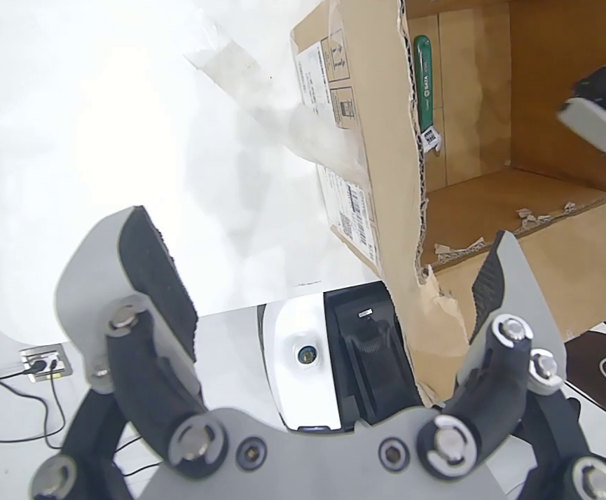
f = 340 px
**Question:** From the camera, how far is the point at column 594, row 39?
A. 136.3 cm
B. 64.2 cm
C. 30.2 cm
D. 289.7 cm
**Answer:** C.

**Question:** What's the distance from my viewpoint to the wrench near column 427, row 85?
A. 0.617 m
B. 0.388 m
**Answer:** B.

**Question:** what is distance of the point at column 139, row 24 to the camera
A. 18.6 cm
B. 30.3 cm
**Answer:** B.

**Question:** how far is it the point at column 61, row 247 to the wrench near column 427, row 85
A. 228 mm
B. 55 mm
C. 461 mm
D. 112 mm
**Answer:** C.

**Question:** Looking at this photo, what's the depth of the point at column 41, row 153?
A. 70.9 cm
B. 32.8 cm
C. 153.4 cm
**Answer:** B.

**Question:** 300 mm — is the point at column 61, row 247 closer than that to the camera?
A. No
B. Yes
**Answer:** A.

